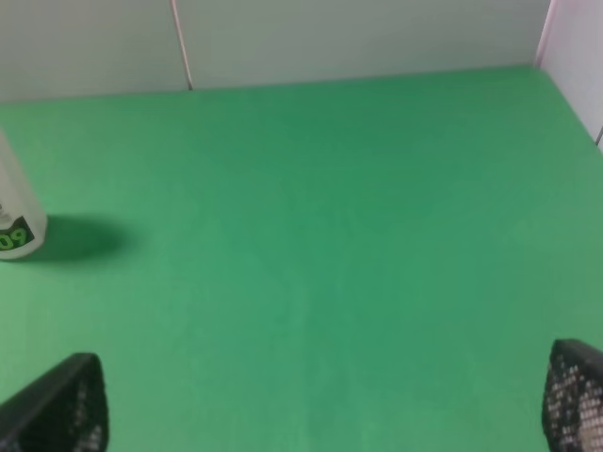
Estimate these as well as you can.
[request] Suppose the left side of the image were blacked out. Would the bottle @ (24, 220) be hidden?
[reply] Yes.
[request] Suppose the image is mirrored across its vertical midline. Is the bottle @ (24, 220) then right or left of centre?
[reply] Right.
